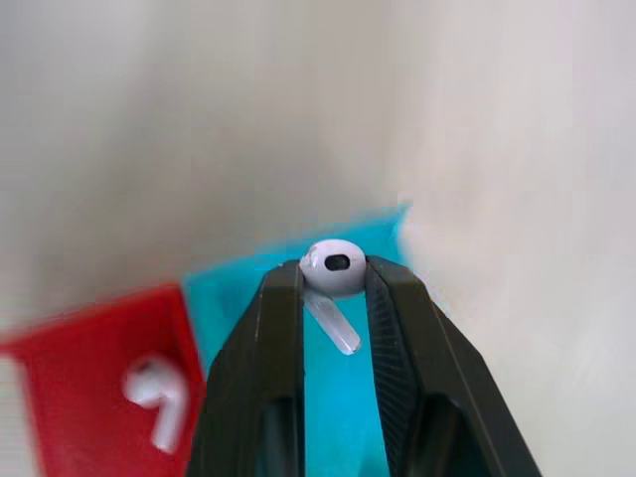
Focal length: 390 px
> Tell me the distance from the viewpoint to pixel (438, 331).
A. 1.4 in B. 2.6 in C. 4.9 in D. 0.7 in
B
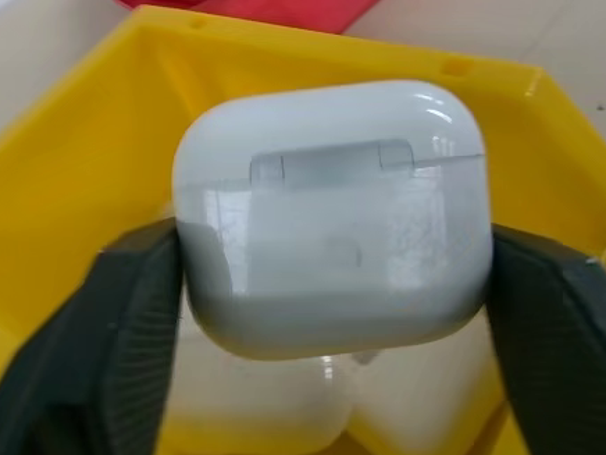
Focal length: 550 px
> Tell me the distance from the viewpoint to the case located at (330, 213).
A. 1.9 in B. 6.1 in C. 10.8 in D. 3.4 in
D
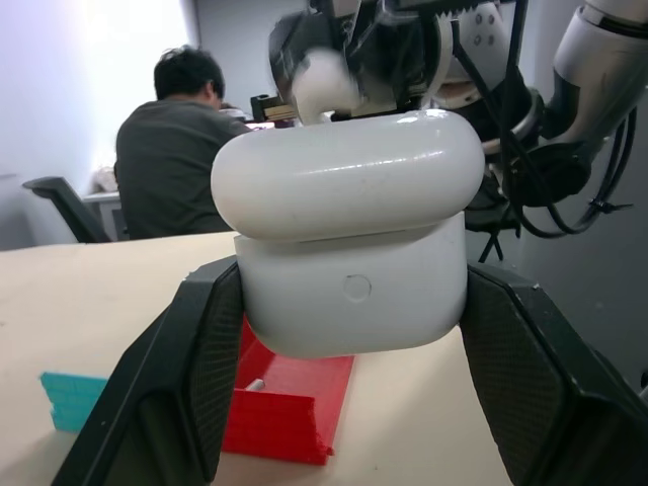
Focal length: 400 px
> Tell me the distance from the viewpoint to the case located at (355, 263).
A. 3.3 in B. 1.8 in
A
